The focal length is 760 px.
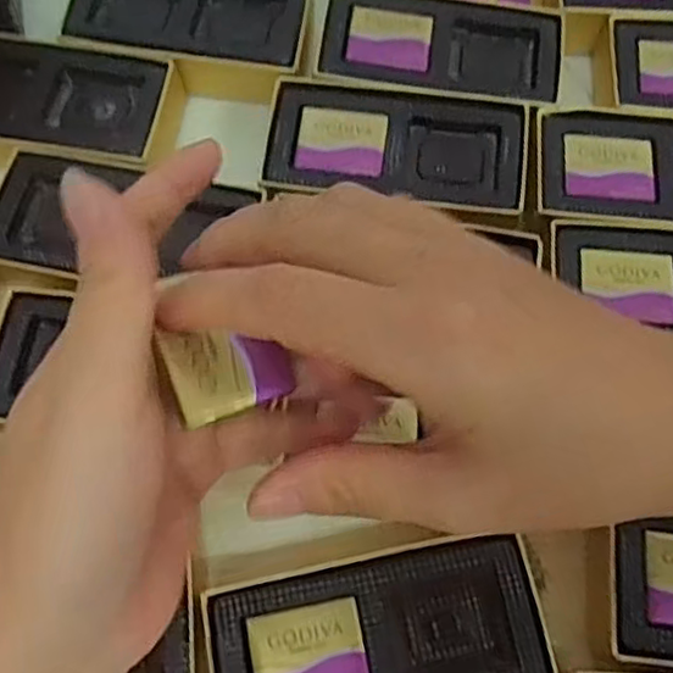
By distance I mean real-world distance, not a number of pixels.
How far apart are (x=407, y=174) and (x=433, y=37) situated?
0.243 feet

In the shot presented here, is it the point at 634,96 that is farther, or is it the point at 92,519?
the point at 634,96

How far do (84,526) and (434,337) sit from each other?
0.083 metres

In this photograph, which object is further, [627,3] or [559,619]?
[627,3]

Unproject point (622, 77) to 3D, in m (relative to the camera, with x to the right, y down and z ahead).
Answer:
(0.133, -0.121, 0.348)

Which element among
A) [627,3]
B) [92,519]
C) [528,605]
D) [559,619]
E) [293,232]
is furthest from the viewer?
[627,3]

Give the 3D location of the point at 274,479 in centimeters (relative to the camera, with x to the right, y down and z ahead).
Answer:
(-1.5, 3.6, 19.1)

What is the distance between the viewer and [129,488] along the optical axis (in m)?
0.166

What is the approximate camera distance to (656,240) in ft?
1.039

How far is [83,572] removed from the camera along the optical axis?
16.0 cm

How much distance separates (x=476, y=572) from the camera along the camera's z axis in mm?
272

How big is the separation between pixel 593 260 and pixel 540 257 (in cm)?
2.3

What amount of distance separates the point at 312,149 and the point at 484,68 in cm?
9.3

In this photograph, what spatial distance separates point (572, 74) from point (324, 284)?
9.35 inches

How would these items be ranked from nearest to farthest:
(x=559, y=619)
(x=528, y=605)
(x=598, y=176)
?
(x=528, y=605)
(x=559, y=619)
(x=598, y=176)

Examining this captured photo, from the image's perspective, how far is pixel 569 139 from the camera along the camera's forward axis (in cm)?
33.6

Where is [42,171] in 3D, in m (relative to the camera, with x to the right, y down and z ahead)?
(-0.129, -0.073, 0.335)

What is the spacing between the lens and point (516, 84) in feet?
1.140

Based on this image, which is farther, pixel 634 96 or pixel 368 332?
pixel 634 96

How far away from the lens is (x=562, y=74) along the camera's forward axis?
1.141ft

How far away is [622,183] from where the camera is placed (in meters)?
0.329

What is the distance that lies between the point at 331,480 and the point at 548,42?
263 millimetres

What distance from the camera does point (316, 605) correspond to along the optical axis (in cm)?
27.0
